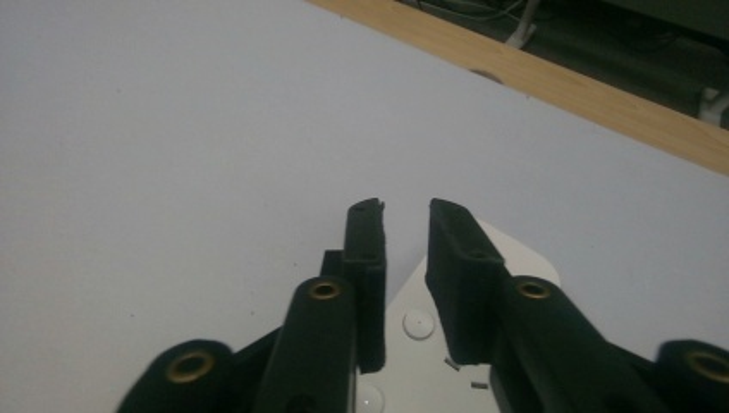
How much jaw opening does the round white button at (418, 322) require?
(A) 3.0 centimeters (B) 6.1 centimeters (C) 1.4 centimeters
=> C
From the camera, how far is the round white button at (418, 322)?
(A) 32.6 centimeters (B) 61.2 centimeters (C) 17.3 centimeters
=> C
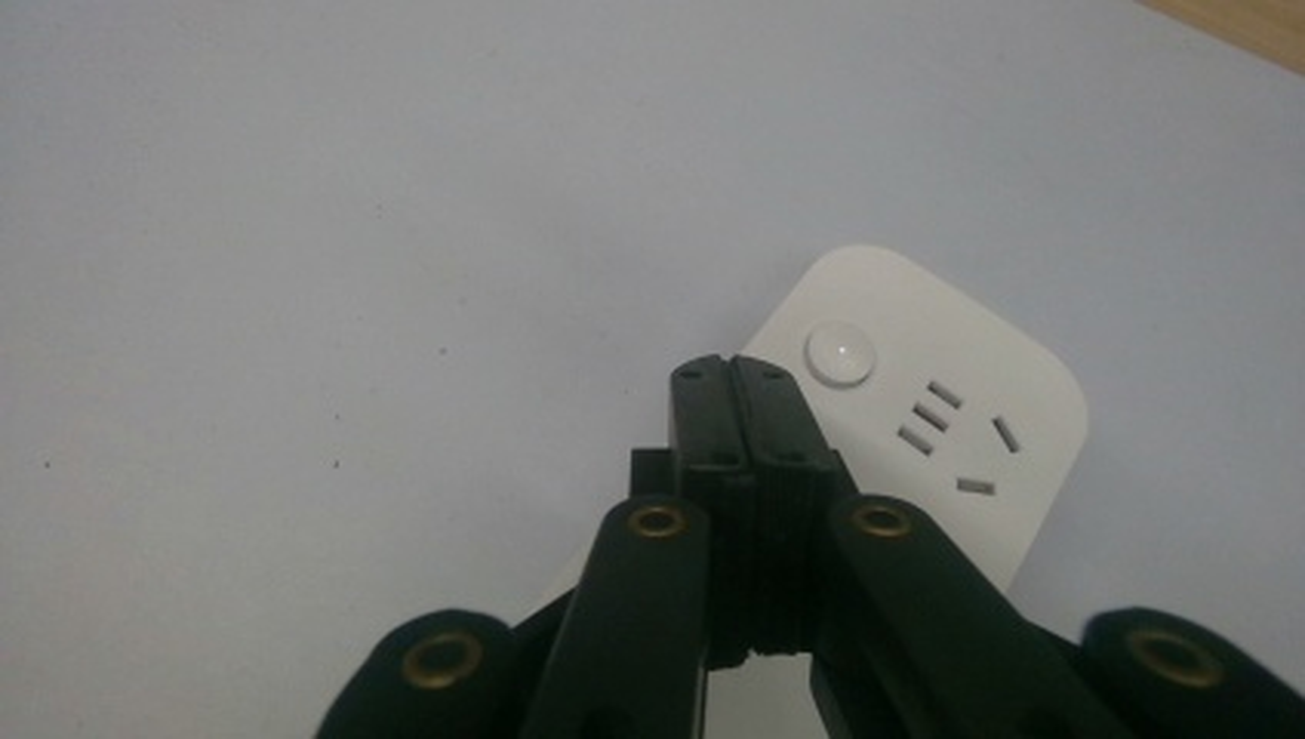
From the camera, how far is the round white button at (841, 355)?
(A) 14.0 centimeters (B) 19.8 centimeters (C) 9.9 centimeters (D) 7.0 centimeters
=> A
